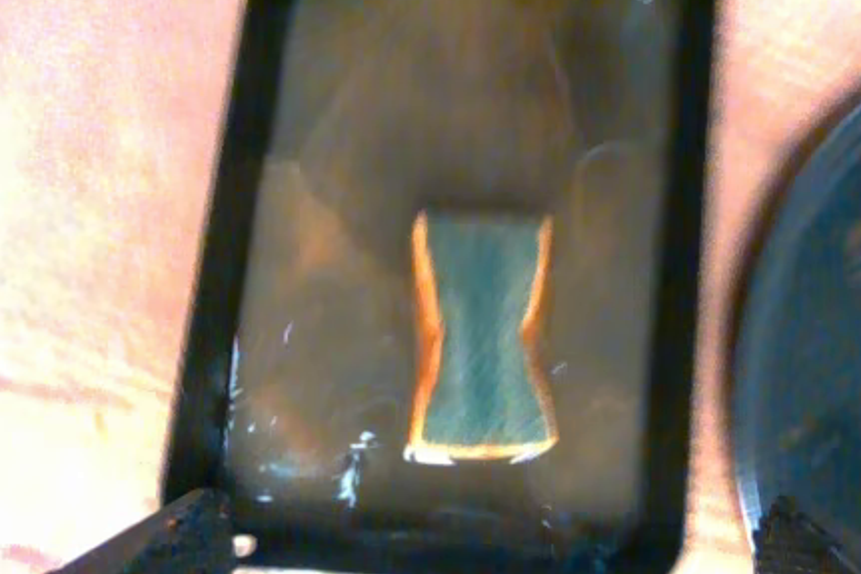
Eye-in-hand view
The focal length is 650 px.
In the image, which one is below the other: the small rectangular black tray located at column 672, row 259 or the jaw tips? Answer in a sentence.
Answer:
In the image, the jaw tips are below the small rectangular black tray located at column 672, row 259.
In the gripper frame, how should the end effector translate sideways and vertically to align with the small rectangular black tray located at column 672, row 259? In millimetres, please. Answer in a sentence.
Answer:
To line the gripper up with the small rectangular black tray located at column 672, row 259 in its own frame, it should move 76 mm to the right and 35 mm down.
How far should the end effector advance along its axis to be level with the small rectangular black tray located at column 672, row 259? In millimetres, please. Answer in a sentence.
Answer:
The forward offset of the small rectangular black tray located at column 672, row 259 from the gripper's fingertips along the gripper's axis is 187 mm.
